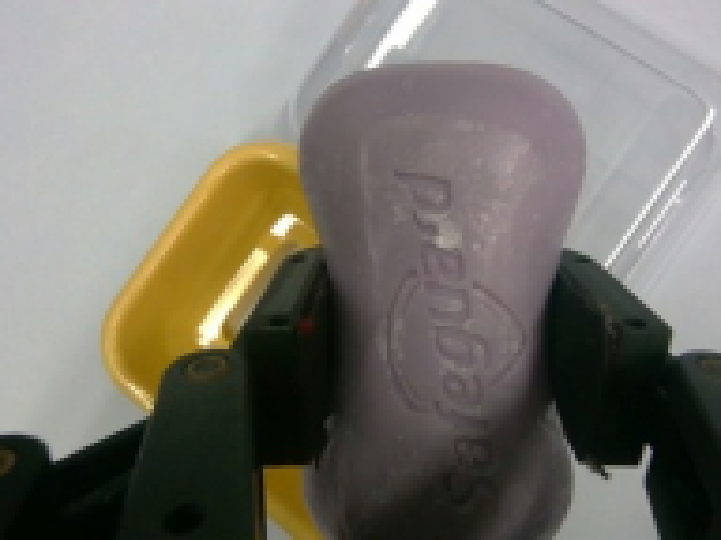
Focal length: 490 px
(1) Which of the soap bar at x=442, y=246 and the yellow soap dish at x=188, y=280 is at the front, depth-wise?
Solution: The soap bar.
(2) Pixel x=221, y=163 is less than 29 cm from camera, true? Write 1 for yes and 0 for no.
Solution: 1
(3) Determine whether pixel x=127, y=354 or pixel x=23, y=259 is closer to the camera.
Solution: Pixel x=127, y=354.
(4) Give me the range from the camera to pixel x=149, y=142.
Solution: 19.8 cm.
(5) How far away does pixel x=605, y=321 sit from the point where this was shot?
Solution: 7.2 cm.
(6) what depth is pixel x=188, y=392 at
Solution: 6.8 cm.
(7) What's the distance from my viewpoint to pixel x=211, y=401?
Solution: 6.6 cm.
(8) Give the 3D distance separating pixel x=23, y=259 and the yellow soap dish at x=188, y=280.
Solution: 8.9 cm.
